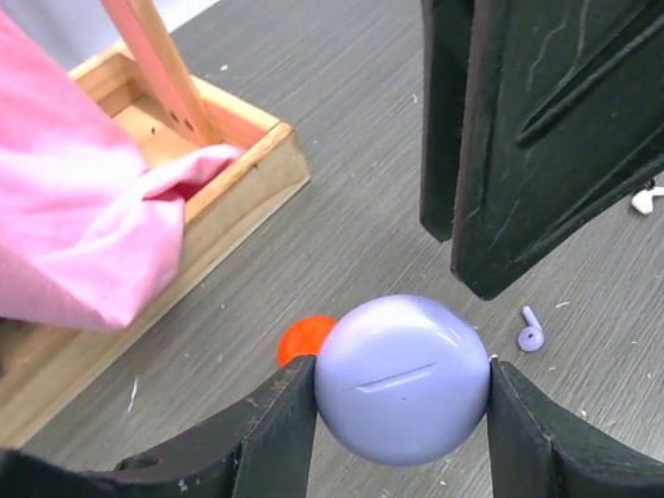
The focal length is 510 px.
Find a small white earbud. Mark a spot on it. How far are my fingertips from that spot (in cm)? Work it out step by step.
Where the fingertips would meet: at (397, 369), depth ~ 14.9 cm
Small white earbud: at (531, 338), depth ~ 32.5 cm
Ahead = object depth - fingertip depth = 32.5 - 14.9 = 17.6 cm
Right of the fingertips ~ 8.4 cm
Down from the fingertips ~ 0.0 cm
Distance = sqrt(ahead**2 + right**2 + down**2) = sqrt(17.6**2 + 8.4**2 + 0.0**2) = 19.5 cm
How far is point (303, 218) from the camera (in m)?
0.402
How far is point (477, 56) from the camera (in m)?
0.096
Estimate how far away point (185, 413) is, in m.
0.326
